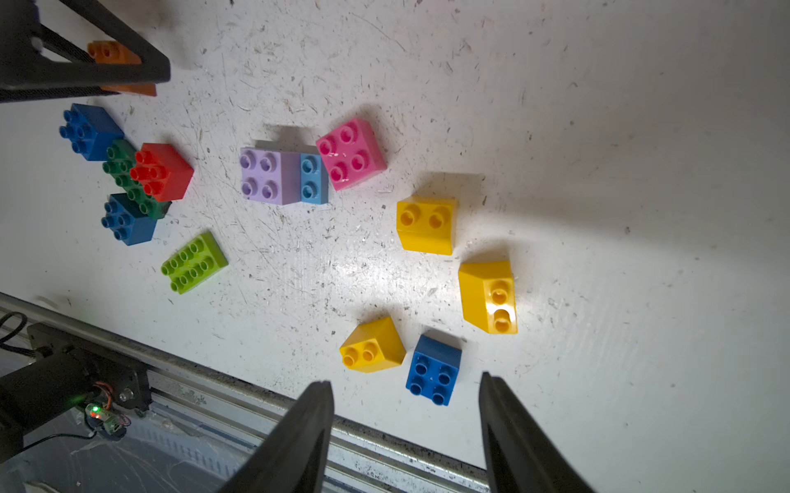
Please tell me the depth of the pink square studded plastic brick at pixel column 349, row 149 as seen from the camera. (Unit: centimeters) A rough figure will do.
about 17 centimeters
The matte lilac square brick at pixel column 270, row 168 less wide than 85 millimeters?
yes
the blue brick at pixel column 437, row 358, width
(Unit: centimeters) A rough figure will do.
about 3 centimeters
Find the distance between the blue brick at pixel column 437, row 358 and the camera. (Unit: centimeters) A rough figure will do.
about 19 centimeters
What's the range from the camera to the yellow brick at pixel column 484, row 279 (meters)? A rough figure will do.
about 0.15 meters
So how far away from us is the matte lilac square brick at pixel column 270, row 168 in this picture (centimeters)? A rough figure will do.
about 17 centimeters
